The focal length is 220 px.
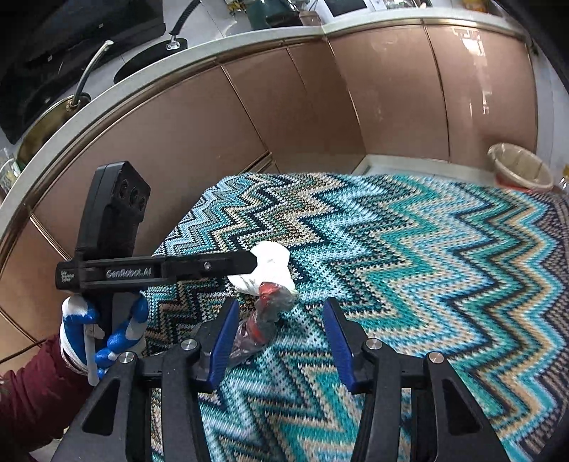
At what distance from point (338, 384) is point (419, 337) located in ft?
0.162

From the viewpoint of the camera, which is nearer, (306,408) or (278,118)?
(306,408)

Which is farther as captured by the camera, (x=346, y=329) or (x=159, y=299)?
(x=159, y=299)

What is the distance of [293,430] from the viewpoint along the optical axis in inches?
3.32

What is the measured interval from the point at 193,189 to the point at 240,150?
167mm

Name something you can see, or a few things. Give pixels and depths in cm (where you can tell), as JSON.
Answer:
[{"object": "tissue", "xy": [270, 268]}, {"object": "beige waste bin", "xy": [520, 170]}, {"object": "brown cabinets", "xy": [320, 117], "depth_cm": 71.6}]

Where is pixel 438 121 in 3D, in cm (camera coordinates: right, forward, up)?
(69.8, 66.3, 56.1)

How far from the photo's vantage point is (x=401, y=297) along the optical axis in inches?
4.30

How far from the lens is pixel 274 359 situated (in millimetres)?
118

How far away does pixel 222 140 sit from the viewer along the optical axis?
0.488 m

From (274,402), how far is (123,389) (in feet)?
0.266

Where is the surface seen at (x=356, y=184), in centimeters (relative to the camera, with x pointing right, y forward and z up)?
(6.9, 18.7, 5.8)

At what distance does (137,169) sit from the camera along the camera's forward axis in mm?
364

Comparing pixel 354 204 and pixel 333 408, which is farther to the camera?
pixel 354 204

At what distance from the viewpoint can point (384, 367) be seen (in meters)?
0.060

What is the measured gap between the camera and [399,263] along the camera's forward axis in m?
0.123

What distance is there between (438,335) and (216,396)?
0.447ft

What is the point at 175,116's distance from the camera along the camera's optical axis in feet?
1.252
